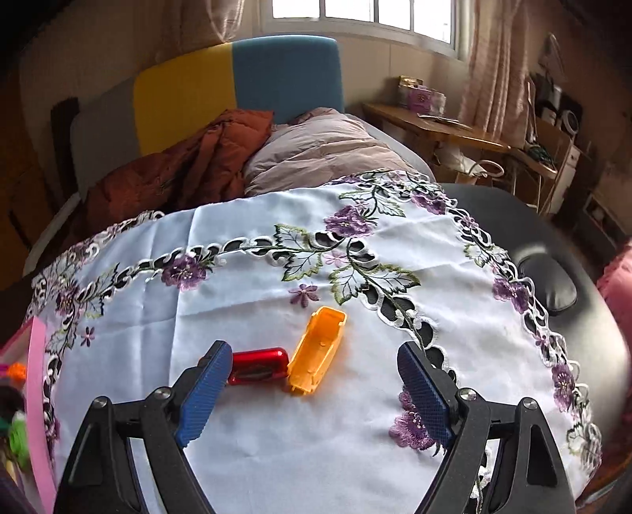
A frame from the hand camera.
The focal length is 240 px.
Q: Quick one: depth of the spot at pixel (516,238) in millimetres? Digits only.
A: 292
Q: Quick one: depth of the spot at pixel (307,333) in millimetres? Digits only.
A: 182
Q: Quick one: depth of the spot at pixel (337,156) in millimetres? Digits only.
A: 440
